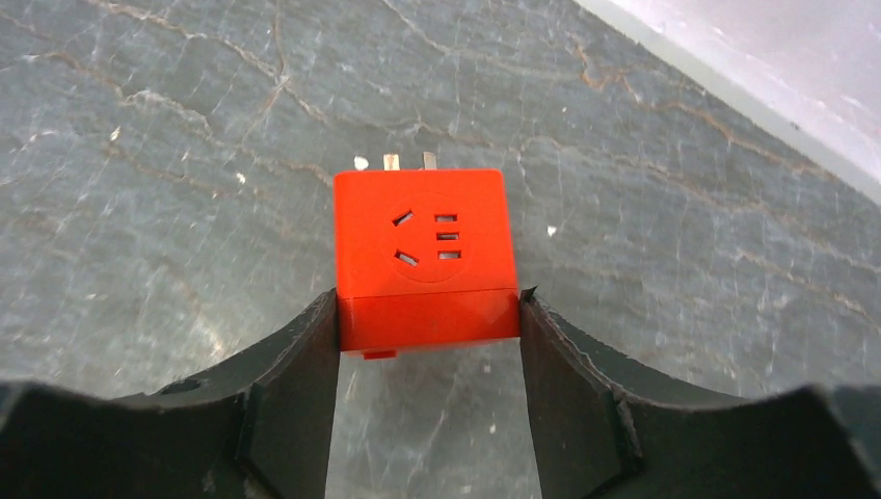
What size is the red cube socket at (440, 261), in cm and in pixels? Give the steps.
Actual size ≈ 5.6 cm
Edges: (337, 266), (513, 259)
Apparent size = √((513 - 337)² + (266 - 259)²) = 176 px
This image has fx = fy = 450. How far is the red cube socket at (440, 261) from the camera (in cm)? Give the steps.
Distance from the camera = focal length · actual size / apparent size = 450 · 5.6 / 176 = 14.3 cm
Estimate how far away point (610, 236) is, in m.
0.224
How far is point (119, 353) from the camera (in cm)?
18.5
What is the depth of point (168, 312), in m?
0.190
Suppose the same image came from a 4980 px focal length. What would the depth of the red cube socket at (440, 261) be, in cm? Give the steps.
Distance from the camera = focal length · actual size / apparent size = 4980 · 5.6 / 176 = 158.5 cm
